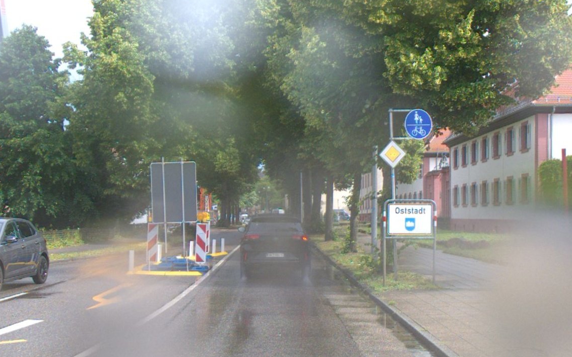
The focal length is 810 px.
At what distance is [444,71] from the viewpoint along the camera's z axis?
16617mm

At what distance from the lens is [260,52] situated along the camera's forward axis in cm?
4771

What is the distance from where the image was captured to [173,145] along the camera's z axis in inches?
1562

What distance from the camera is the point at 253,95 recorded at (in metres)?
50.9

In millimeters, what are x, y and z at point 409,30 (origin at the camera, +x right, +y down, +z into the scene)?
(2588, -2956, 17238)

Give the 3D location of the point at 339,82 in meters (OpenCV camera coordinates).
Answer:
(1.20, -2.04, 18.35)

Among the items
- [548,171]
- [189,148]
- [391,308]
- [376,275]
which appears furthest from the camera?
[548,171]

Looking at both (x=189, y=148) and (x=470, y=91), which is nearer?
(x=470, y=91)

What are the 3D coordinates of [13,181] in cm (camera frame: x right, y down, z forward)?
(-1648, 15, 4902)

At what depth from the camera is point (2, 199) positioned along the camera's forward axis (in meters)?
47.7

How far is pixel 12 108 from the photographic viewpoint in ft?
159

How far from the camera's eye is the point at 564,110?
46.3 metres

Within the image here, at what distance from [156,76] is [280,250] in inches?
916

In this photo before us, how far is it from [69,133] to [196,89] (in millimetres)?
12492

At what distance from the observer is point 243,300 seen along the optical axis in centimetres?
1913

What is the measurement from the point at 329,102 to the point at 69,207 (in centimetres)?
3438

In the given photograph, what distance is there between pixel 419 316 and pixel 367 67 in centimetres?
840

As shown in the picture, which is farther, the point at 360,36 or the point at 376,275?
the point at 376,275

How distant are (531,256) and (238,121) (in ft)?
120

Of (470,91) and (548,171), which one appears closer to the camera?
(470,91)

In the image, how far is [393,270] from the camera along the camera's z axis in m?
18.7

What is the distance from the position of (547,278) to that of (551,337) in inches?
305

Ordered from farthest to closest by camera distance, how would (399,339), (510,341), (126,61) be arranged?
(126,61) → (399,339) → (510,341)
